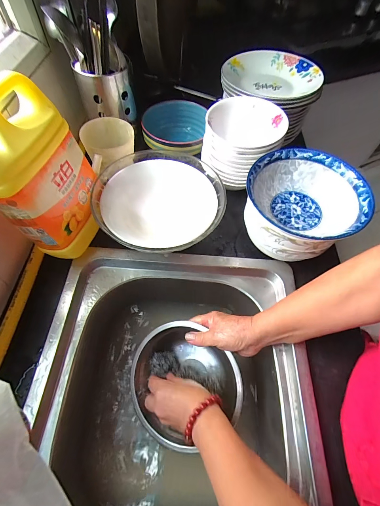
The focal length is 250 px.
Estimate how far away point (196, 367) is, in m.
0.388
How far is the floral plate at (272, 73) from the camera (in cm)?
51.7
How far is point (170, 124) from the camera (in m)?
0.516
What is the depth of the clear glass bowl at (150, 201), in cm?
45.2
